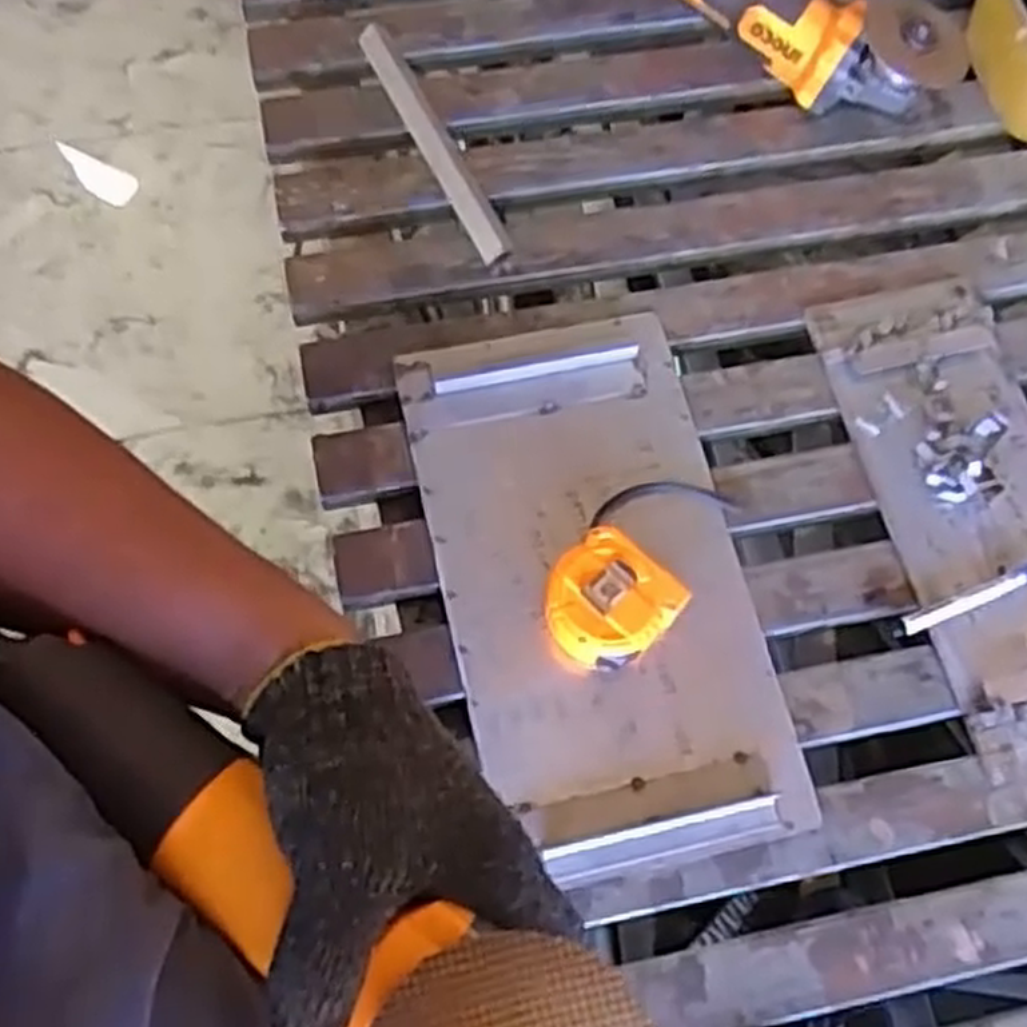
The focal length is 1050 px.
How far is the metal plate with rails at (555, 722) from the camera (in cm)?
71.1
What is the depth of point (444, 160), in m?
0.827
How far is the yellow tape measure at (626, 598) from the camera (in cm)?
68.8
